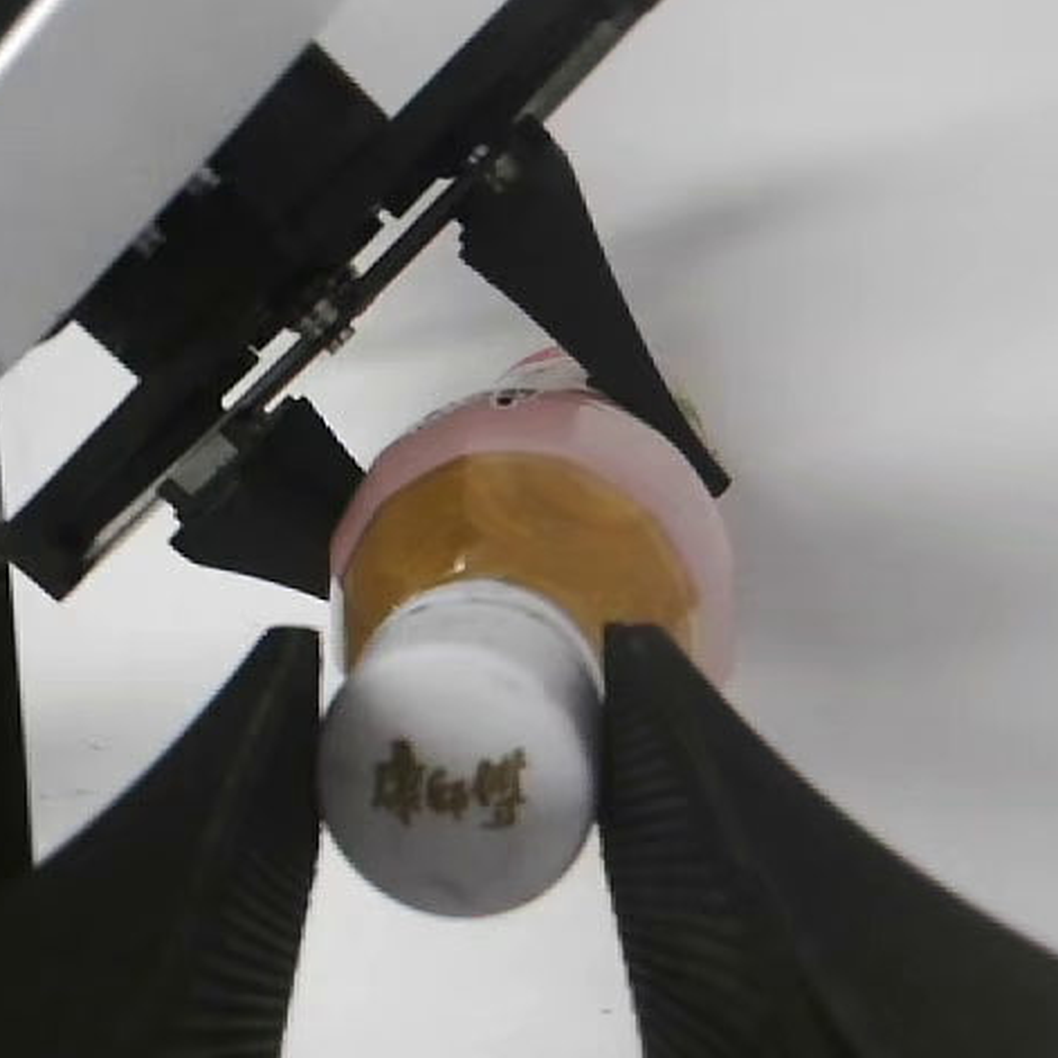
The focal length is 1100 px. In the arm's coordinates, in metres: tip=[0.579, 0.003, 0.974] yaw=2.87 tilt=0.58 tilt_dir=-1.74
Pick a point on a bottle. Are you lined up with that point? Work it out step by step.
Bottle: pixel (533, 520)
Going straight down, the gripper lands at: (466, 709)
Offset right in the picture ≈ 0.007 m
Offset up in the picture ≈ 0.022 m
Picture right, in the arm's axes = (cos(yaw), sin(yaw)) = (cos(2.87), sin(2.87)) = (-0.963, 0.268)
Picture up, in the arm's axes = (-sin(yaw), cos(yaw)) = (-0.268, -0.963)
Move = offset right · picture right + offset up · picture up = 0.007 · (-0.963, 0.268) + 0.022 · (-0.268, -0.963) = (-0.013, -0.019) m
Target = tip + move = (0.579, 0.003) + (-0.013, -0.019) = (0.566, -0.016) m
Length of the move = √((-0.013)² + (-0.019)²) = 0.023 m
Lined up (within 0.02 m)? 0.023 ≥ 0.02, so no
